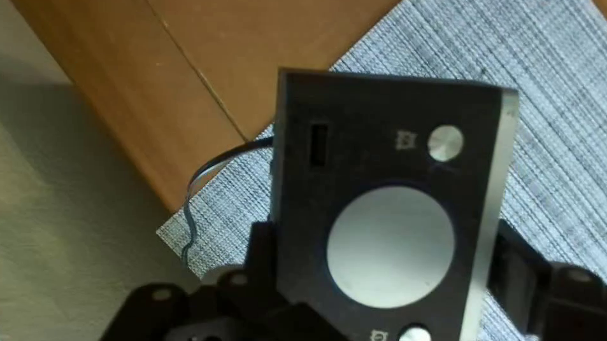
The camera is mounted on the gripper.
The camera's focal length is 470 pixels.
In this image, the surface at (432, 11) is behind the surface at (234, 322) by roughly 21 cm.
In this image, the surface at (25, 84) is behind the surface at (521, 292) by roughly 29 cm.
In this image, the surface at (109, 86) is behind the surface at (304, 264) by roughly 20 cm.
